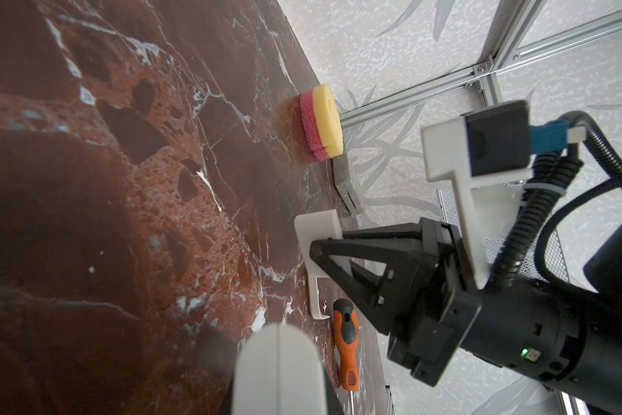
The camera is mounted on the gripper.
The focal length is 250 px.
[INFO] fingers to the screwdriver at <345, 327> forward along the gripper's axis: 163 mm
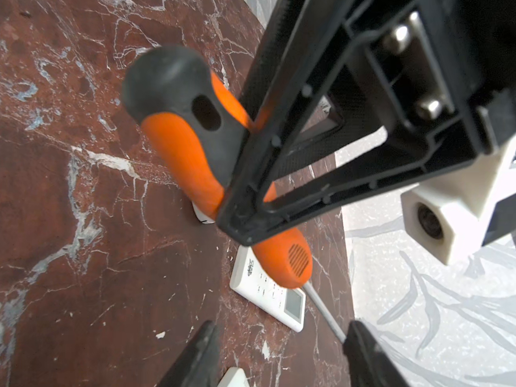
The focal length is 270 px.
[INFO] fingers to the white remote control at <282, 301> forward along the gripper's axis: 192 mm
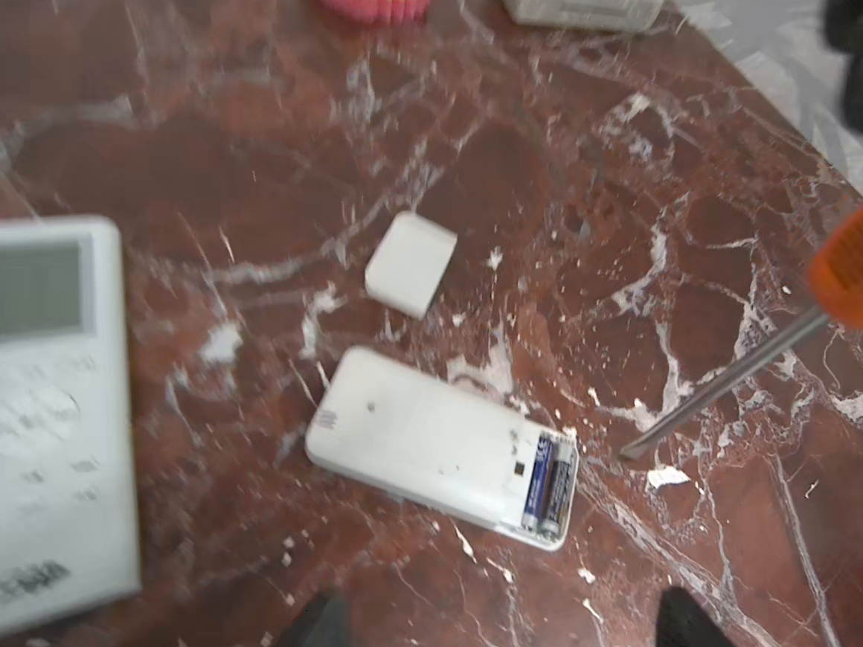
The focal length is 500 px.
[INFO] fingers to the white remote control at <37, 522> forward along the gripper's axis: 70 mm
